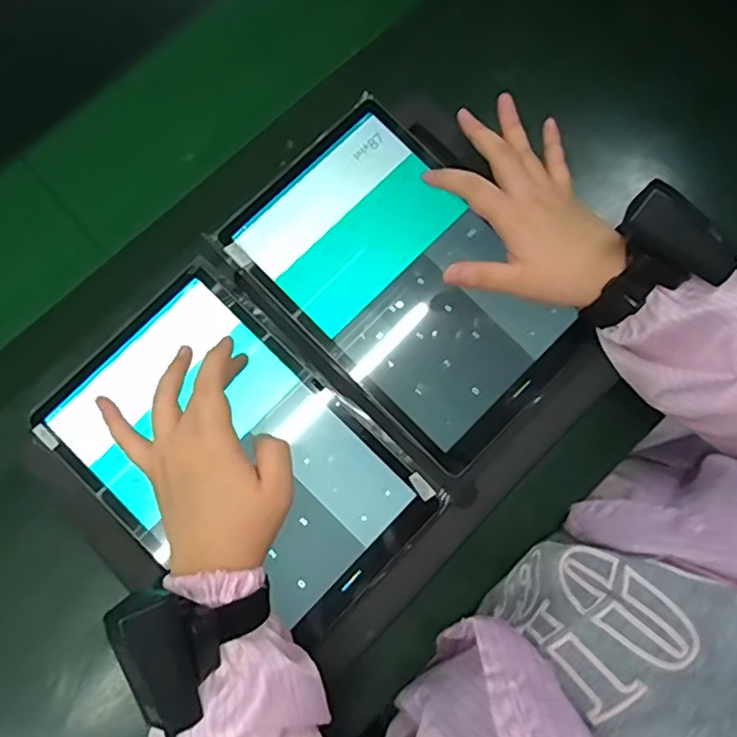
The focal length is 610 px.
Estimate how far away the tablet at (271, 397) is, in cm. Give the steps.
Edges: (96, 352), (347, 608)
Physical size: about 25.7 cm
Size in the image = sqrt((347 - 96)^2 + (608 - 352)^2) = 359 px
Depth = focal length * physical size / size in the image = 610 * 25.7 / 359 = 43.7 cm
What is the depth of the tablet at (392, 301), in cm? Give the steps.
Edges: (291, 162), (524, 405)
Physical size: about 25.4 cm
Size in the image = sqrt((524 - 291)^2 + (405 - 162)^2) = 337 px
Depth = focal length * physical size / size in the image = 610 * 25.4 / 337 = 46.0 cm
